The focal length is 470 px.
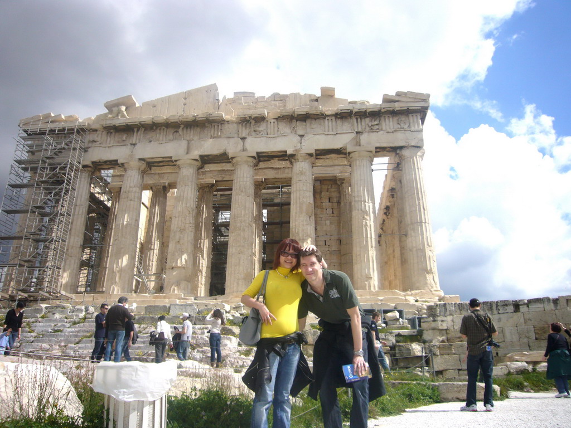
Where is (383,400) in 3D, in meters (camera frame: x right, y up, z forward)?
(1.44, -2.74, 6.95)

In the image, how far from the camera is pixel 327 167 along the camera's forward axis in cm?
2600

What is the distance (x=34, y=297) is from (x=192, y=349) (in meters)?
11.3

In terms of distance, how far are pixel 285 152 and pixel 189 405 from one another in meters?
18.0

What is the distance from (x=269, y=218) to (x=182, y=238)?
877 centimetres

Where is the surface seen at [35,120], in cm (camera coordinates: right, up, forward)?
(-1291, 486, 2452)

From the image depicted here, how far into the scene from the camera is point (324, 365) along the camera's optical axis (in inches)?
174

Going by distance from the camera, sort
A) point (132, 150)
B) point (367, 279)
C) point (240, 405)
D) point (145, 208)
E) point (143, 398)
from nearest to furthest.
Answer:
point (143, 398) < point (240, 405) < point (367, 279) < point (132, 150) < point (145, 208)

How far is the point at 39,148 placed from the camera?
2402cm

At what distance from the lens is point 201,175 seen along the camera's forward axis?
25.7m

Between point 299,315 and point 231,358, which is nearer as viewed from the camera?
point 299,315

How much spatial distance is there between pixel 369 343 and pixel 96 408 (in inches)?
115

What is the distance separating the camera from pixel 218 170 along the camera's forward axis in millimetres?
25734

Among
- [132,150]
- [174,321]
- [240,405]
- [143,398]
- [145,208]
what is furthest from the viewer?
[145,208]

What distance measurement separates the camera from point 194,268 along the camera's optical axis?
24.1m

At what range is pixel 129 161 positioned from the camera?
23203 mm

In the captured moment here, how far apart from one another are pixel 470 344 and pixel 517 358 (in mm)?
4685

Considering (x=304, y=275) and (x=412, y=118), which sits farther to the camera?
(x=412, y=118)

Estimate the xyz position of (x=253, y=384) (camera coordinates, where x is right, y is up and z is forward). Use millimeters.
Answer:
(-290, -1539, 4281)

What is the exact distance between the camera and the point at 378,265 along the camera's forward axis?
20.7 m

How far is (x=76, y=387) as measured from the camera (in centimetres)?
577

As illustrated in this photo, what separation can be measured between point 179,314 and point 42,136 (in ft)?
47.8
